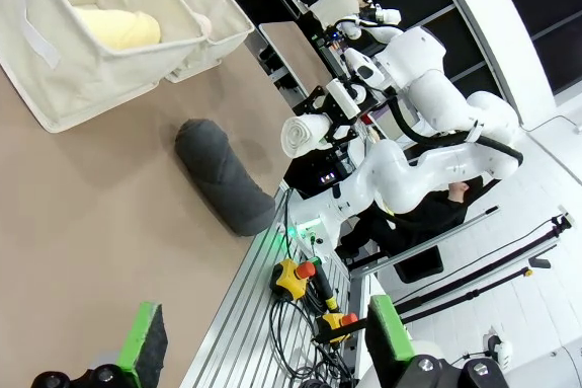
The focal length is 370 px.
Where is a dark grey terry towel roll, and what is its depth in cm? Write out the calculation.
Position in the image: (217, 170)
Edges: (185, 124), (262, 230)
Size in pixels = √((262 - 185)² + (230 - 124)²) = 131 px
Physical size ≈ 20.8 cm
Depth = focal length · physical size / size in pixels = 370 · 20.8 / 131 = 58.7 cm
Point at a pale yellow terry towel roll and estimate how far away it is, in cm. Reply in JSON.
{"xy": [120, 28], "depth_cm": 46.5}
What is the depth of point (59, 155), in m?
0.384
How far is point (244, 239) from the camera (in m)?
0.620
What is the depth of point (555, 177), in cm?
270.4
